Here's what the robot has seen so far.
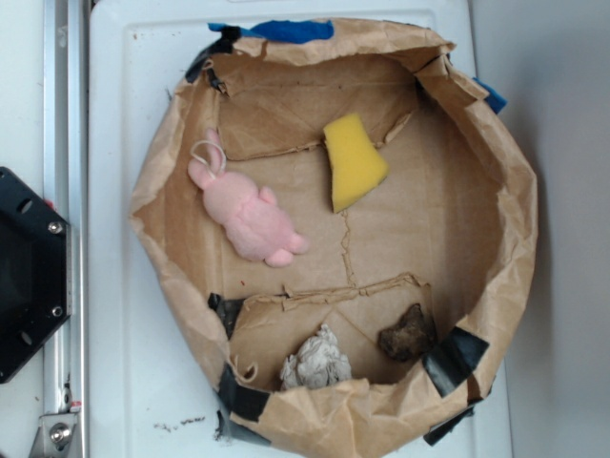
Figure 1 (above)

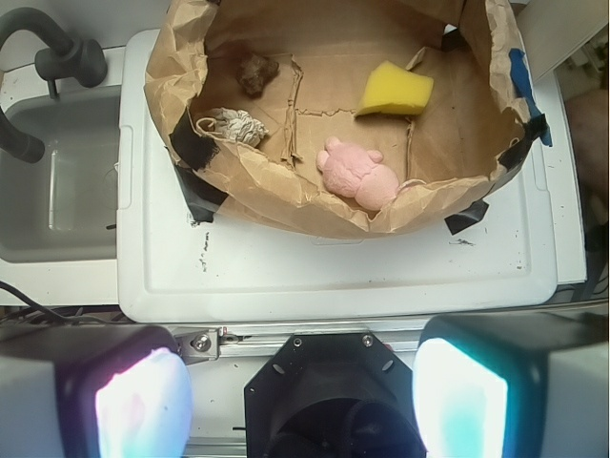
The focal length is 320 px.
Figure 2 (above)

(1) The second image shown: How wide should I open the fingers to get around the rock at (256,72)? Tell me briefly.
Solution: Just about 1.2 inches.
